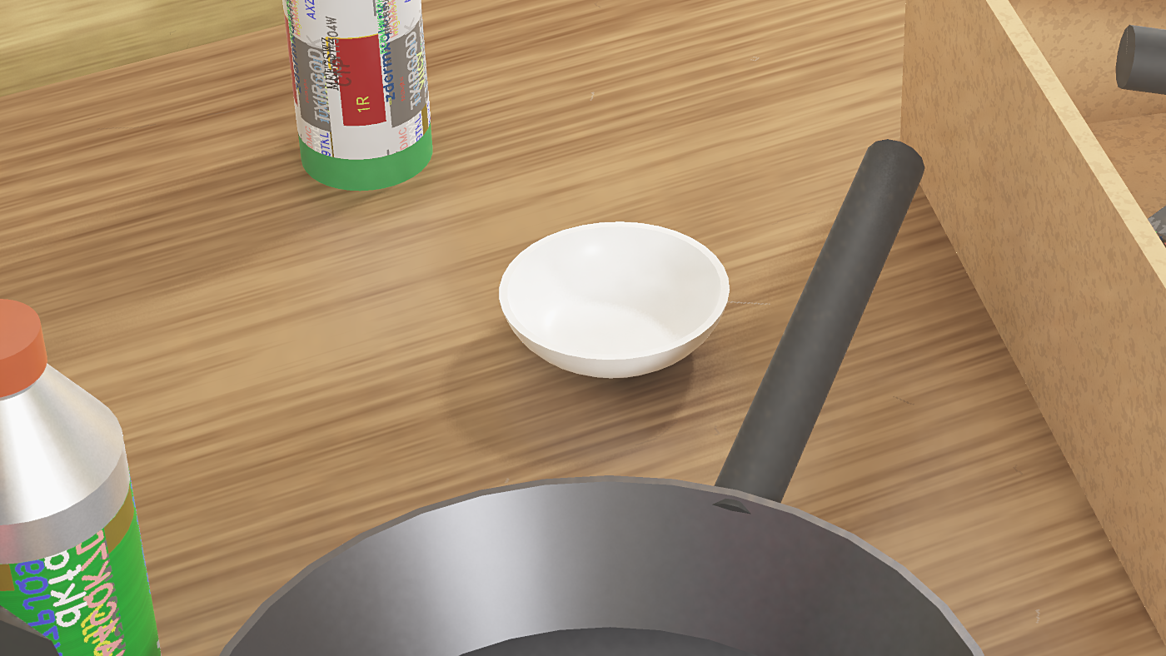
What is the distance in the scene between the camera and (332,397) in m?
1.007

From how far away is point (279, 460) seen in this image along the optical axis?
0.980 metres

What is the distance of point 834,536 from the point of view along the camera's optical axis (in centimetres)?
87.3

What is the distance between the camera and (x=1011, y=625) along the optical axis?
0.902 meters

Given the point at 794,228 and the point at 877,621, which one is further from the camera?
the point at 794,228

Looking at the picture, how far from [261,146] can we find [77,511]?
0.353m

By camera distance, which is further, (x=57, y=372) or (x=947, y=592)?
(x=947, y=592)

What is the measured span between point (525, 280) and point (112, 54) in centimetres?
32.3

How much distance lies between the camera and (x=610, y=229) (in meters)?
1.044

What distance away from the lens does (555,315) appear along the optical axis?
1.033 metres

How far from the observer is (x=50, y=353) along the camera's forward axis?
103.3 cm

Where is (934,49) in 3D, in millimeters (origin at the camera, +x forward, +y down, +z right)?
(1052, -104, 132)

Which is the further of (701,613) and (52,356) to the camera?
(52,356)

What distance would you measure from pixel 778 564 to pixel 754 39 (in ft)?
1.194

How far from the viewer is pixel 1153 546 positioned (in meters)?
0.888

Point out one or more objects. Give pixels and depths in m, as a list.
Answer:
- bowl [614, 298]: 1.041 m

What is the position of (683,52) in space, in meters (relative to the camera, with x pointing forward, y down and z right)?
(1.184, -0.116, 0.042)

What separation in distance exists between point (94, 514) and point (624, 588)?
0.179 m
